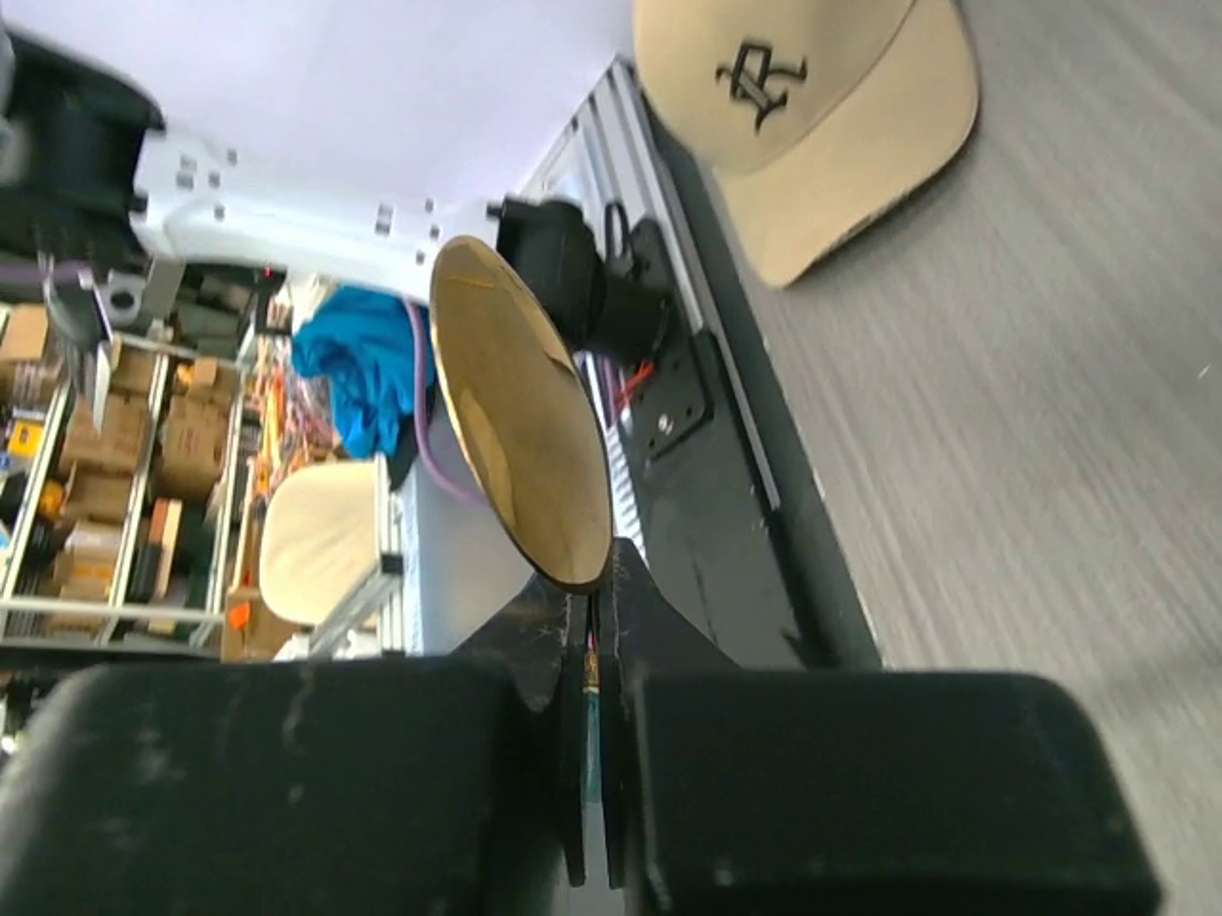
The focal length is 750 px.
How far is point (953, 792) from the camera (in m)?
0.031
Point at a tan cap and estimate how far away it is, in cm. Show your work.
Position in the image: (821, 105)
Edges: (682, 143), (963, 143)
Span in pixels = 963 - 682 = 281 px
Real span: about 16.3 cm
Distance from the camera = focal length * real span / span in pixels = 750 * 16.3 / 281 = 43.5 cm
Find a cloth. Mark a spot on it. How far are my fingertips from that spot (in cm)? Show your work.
Where the fingertips would meet: at (599, 547), depth: about 14.9 cm
Cloth: at (354, 342), depth: about 84.0 cm
Ahead = object depth - fingertip depth = 84.0 - 14.9 = 69.1 cm
Right of the fingertips: about -29.0 cm
Down from the fingertips: about -14.7 cm
Straight-line distance = sqrt(ahead^2 + right^2 + down^2) = sqrt(69.1^2 + (-29.0)^2 + (-14.7)^2) = 76.4 cm
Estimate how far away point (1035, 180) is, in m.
0.350
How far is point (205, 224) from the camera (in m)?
0.402
